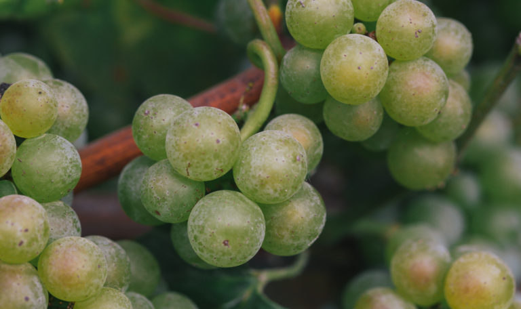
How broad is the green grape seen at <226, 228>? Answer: 14 millimeters
